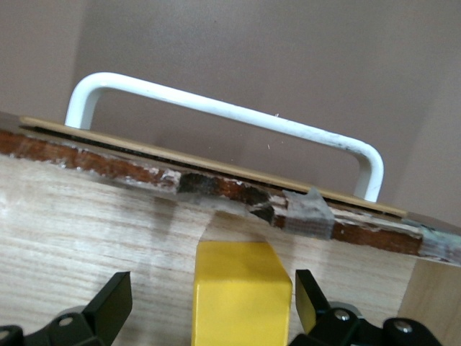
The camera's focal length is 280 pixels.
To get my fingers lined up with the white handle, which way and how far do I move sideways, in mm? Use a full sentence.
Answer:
The off-center distance of the white handle from the gripper centerline is 58 millimetres left.
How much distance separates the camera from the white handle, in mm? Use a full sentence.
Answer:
Judging by eye, the white handle is 131 millimetres from the camera.
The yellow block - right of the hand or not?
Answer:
yes
